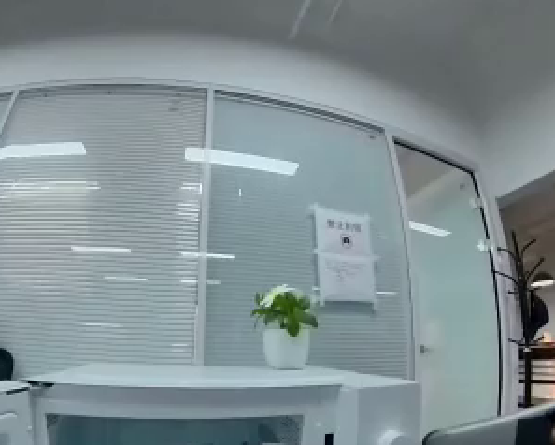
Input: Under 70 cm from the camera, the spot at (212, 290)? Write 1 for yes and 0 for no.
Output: 0
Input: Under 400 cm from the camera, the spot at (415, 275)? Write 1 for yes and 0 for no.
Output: 1
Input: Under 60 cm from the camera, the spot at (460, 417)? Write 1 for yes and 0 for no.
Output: 0
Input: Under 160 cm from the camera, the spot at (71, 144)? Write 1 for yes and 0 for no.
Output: 1
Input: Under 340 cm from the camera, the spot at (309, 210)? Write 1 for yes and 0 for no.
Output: 1
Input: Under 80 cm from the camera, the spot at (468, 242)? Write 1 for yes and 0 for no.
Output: 0
